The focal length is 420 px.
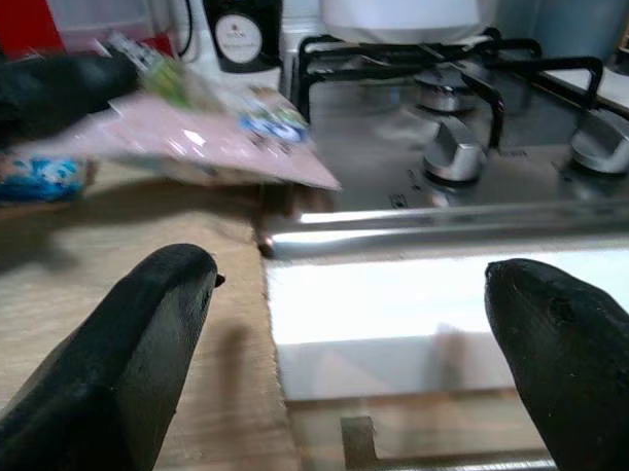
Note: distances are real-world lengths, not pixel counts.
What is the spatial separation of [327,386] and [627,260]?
13.9 centimetres

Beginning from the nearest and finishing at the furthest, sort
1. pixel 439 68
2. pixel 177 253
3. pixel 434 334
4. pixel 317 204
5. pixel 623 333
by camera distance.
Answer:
pixel 623 333
pixel 177 253
pixel 434 334
pixel 317 204
pixel 439 68

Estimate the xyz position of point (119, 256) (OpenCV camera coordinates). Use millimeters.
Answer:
(-86, 9, 183)

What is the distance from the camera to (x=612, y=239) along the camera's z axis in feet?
0.625

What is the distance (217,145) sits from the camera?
0.577 ft

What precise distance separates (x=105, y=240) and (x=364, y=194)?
126 millimetres

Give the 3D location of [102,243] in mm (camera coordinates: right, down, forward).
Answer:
(-98, 4, 192)

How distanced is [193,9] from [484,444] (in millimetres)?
602

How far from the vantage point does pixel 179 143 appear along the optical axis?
0.171m

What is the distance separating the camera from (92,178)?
239 mm

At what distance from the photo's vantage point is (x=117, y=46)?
7.56 inches

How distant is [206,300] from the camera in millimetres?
97

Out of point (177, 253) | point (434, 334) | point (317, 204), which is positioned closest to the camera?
point (177, 253)

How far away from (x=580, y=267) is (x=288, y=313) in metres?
0.125

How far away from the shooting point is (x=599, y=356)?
0.209 ft

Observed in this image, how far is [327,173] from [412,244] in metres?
0.051

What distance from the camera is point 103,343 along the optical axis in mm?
60

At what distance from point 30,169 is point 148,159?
0.105 m

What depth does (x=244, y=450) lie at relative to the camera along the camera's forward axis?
0.163m

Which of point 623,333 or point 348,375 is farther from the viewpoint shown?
point 348,375

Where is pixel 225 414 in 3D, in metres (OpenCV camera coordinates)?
(-0.033, 0.066, 0.154)

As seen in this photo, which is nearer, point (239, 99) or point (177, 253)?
point (177, 253)

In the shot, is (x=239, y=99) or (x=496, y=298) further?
(x=239, y=99)
